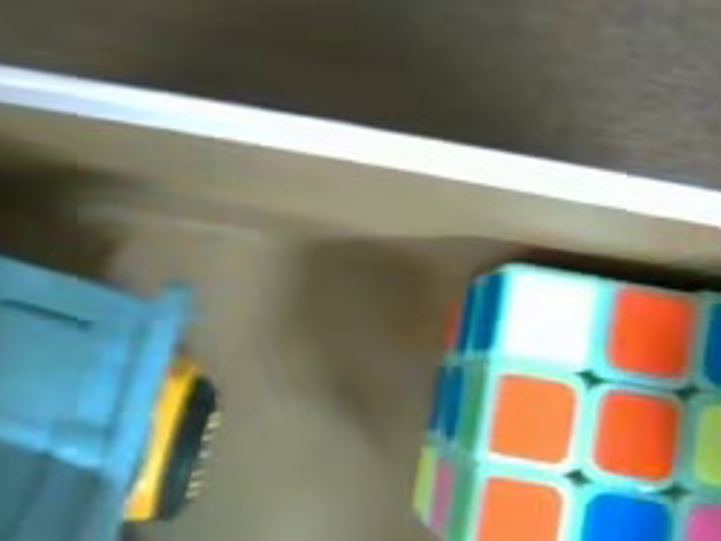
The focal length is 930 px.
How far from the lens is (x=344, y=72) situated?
24.4 centimetres

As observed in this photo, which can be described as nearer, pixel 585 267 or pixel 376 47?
pixel 585 267

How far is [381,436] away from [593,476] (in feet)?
0.220

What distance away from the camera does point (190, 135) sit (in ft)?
0.474

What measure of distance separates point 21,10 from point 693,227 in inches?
6.90

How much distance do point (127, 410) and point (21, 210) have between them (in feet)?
0.288

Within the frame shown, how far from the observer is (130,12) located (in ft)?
0.785

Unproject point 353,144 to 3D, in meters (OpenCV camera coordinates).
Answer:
(-0.002, -0.019, 0.144)

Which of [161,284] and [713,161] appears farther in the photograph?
[713,161]

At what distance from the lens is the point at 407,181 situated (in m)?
0.155

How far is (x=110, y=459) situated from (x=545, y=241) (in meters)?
0.092

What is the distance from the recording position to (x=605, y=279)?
20.0 centimetres

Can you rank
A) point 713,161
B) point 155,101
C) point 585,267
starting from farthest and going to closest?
point 713,161 → point 585,267 → point 155,101

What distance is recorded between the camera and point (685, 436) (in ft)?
0.589

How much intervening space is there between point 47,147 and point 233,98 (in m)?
0.073

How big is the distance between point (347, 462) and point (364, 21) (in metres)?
0.114

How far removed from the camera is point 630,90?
0.824ft

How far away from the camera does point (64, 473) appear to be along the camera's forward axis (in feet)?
0.521

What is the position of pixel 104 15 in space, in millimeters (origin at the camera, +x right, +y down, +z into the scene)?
(-68, -67, 238)

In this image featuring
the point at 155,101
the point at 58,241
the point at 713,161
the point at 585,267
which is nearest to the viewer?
the point at 155,101

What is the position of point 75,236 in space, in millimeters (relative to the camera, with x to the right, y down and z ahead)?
(-73, -9, 230)

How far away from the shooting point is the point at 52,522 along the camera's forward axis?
0.152 m

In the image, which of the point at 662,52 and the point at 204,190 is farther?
the point at 662,52
